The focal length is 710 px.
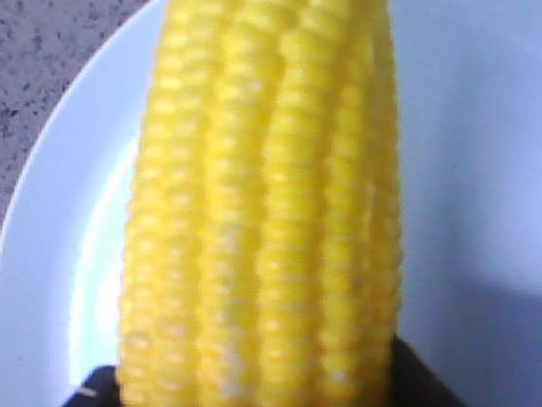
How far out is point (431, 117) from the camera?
14.9 centimetres

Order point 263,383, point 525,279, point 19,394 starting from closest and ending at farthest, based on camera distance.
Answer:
point 263,383, point 525,279, point 19,394

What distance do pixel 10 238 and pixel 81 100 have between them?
0.138 feet

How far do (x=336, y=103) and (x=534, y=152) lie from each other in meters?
0.058

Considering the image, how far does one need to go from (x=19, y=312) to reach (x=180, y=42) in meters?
0.116

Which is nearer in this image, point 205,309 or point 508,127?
point 205,309

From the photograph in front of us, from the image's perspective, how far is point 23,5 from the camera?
0.224 m

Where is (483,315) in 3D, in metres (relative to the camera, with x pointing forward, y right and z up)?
(0.140, 0.041, -0.022)

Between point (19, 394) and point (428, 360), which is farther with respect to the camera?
point (19, 394)

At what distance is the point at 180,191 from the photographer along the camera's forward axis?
9.3cm

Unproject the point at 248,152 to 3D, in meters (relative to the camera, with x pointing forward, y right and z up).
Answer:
(0.092, -0.003, 0.007)

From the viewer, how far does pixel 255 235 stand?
0.090 metres

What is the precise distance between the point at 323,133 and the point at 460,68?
6.2 centimetres

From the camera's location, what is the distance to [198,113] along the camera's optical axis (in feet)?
0.310

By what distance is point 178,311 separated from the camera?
8.9cm

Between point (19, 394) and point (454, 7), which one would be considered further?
point (19, 394)

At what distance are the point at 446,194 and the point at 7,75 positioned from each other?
0.484 feet

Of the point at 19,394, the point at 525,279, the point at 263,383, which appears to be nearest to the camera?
the point at 263,383

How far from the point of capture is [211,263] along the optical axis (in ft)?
0.293

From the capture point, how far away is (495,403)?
13.8cm

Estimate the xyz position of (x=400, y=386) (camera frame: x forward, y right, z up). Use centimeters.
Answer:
(9.7, 1.8, -2.5)

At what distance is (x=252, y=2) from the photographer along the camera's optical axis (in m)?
0.098

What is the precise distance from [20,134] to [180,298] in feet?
0.487
